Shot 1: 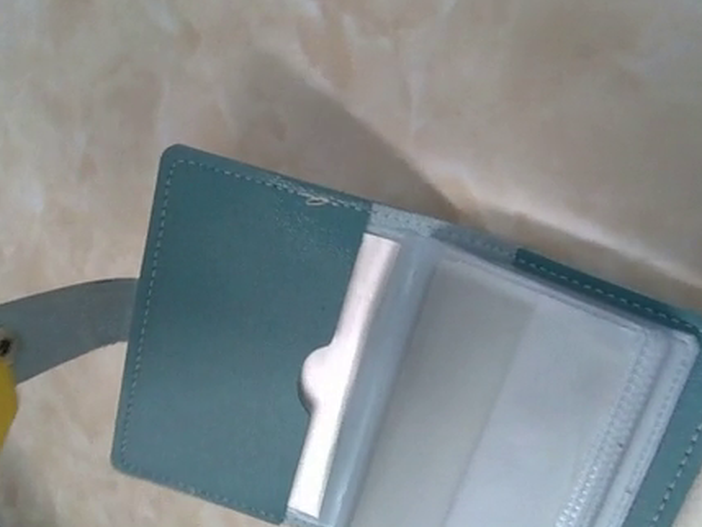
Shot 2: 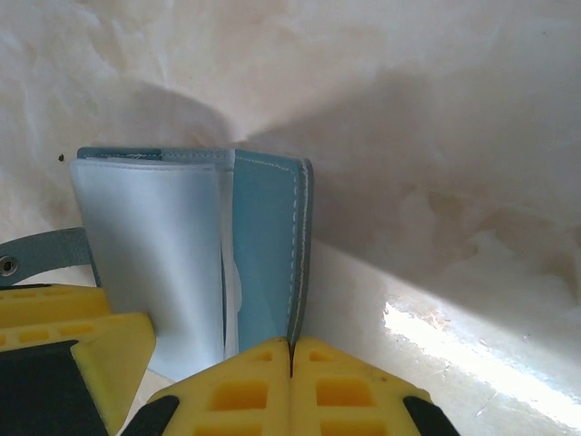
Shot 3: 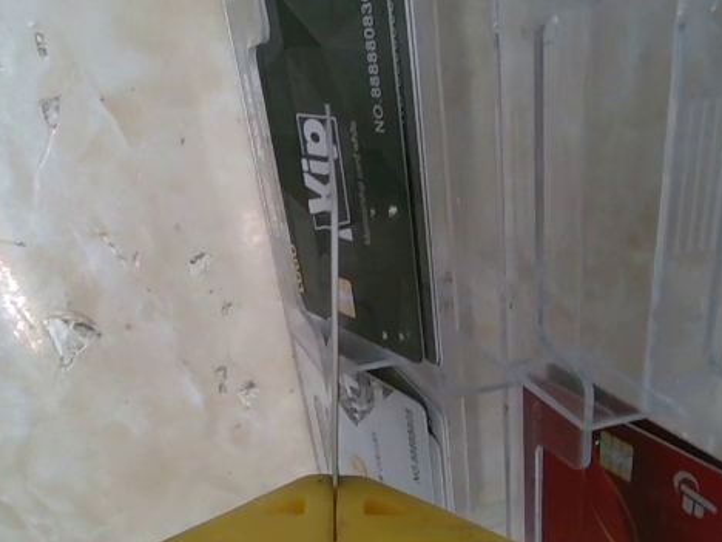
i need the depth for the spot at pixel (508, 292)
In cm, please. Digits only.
20.4
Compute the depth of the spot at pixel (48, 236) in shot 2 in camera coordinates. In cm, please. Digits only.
18.0
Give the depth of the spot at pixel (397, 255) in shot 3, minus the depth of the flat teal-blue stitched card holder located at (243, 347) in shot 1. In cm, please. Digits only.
-4.5
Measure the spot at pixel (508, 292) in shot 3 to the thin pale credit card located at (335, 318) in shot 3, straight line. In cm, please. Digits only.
7.1
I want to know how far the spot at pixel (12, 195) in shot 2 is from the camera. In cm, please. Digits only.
22.7
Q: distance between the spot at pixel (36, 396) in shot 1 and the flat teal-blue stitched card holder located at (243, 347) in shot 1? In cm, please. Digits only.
18.3
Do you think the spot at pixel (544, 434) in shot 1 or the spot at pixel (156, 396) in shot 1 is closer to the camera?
spot at pixel (544, 434) in shot 1
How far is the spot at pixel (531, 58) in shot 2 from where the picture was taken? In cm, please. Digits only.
8.6
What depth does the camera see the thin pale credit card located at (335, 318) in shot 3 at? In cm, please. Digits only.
16.1
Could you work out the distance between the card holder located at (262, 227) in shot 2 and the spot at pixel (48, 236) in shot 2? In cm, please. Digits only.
12.7
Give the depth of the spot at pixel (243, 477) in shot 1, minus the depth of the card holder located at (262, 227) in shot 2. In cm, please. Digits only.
6.8
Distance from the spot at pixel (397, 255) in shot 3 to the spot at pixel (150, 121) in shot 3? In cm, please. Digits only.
7.4
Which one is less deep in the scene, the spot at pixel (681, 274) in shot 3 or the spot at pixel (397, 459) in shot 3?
spot at pixel (397, 459) in shot 3
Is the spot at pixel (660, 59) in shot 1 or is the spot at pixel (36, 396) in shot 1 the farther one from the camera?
spot at pixel (36, 396) in shot 1
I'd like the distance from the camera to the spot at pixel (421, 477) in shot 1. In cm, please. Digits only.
16.7
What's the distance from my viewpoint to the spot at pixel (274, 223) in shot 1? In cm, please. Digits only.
17.3
